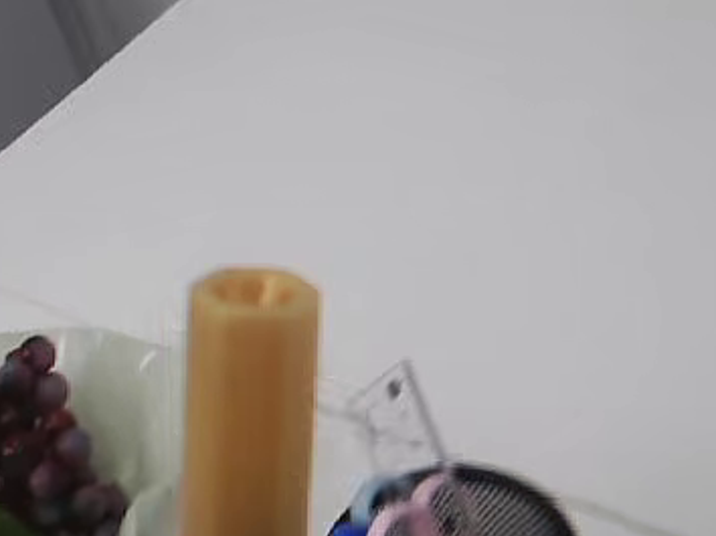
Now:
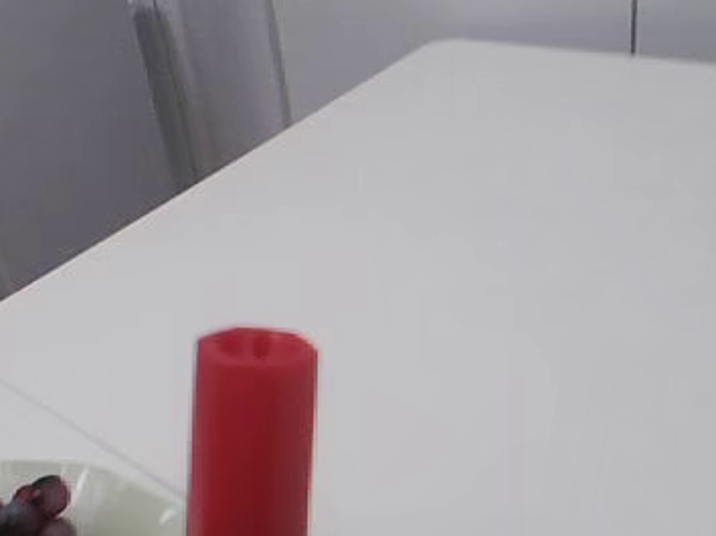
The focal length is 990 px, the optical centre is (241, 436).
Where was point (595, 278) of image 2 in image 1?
[501, 94]
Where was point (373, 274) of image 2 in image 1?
[295, 122]
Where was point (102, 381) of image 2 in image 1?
[56, 260]
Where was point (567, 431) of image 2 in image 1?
[491, 235]
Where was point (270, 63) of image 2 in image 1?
out of view
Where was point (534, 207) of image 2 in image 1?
[437, 37]
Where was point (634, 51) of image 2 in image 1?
out of view
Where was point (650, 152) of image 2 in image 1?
out of view
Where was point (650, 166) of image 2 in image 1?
out of view
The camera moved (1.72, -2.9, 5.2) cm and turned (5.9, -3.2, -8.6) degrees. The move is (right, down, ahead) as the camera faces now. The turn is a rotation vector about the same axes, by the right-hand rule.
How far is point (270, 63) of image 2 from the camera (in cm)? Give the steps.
In image 1: out of view, so can't triangulate
Depth ≈ 126.9 cm
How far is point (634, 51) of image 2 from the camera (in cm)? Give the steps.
In image 1: out of view, so can't triangulate
Depth ≈ 94.3 cm
